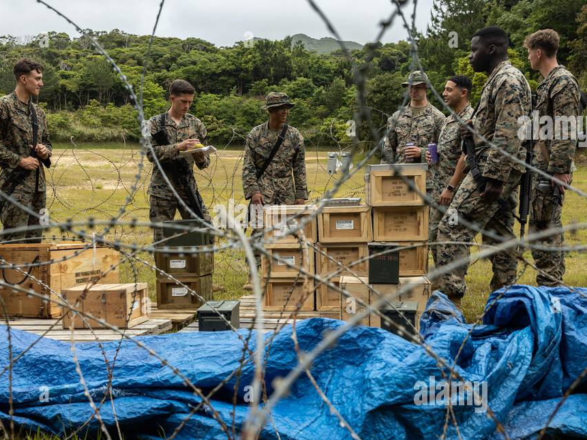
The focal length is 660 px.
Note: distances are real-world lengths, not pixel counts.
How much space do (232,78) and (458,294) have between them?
4218 centimetres

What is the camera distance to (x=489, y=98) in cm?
561

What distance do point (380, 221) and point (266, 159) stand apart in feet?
6.98

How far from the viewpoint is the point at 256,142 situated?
776 cm

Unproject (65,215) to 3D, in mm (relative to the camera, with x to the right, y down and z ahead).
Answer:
(-5212, -105, 14765)

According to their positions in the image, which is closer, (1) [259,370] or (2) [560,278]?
(1) [259,370]

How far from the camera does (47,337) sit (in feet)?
15.8

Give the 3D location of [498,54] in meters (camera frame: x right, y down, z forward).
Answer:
(1.70, -1.37, 5.68)

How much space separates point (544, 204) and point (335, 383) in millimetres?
3276

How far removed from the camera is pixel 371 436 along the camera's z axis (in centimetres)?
277

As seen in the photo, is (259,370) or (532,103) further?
(532,103)

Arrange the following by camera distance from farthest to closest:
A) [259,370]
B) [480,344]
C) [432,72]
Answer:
[432,72], [480,344], [259,370]

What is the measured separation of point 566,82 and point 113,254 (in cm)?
447

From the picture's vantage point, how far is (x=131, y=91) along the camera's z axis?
258cm

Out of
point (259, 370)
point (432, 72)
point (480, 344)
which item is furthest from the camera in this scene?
point (432, 72)

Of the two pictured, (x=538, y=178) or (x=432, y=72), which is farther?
(x=432, y=72)

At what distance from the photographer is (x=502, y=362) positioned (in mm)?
3134

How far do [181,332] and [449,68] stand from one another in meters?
39.7

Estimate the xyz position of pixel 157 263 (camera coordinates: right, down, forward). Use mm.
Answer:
(-1365, 442, 6527)

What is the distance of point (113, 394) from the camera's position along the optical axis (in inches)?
126

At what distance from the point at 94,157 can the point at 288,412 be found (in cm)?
2299

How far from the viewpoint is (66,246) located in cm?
609

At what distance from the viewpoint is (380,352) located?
316 centimetres
